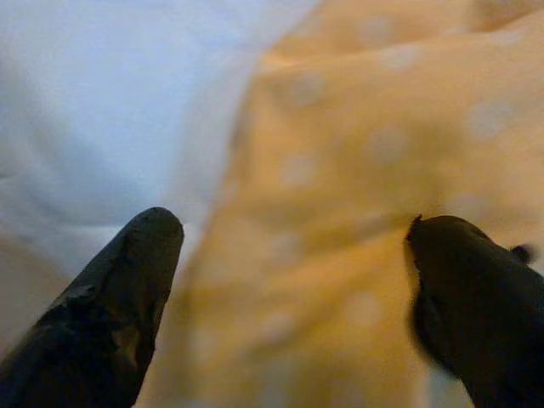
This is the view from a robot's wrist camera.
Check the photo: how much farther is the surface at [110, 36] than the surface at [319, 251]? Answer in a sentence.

That's about 0.070 m.

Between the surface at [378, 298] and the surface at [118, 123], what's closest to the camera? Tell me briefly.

Looks like the surface at [378, 298].

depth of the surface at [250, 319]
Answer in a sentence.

I'd say 0.100 m.

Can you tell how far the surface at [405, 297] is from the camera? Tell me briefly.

0.098 m.

